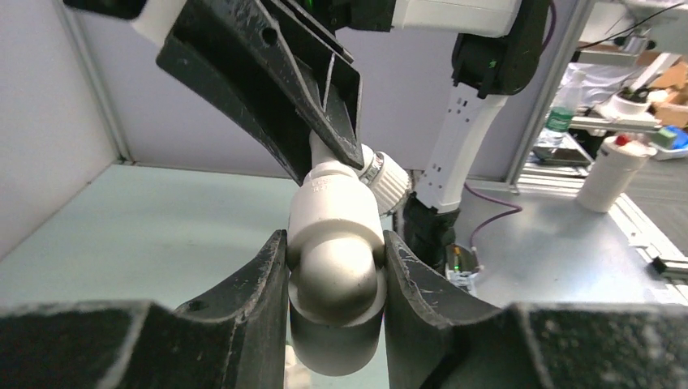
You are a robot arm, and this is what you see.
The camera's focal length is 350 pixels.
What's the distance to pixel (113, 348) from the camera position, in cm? It's roughly 3.2 cm from the lens.
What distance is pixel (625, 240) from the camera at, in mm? Estimated at 752 mm.
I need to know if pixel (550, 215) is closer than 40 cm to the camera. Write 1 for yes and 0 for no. 0
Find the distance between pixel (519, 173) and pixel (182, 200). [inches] Looks like 32.0 in.
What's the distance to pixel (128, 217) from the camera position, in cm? Pixel (128, 217) sits about 72.8 cm away.
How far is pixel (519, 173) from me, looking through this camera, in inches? Approximately 34.5 in.
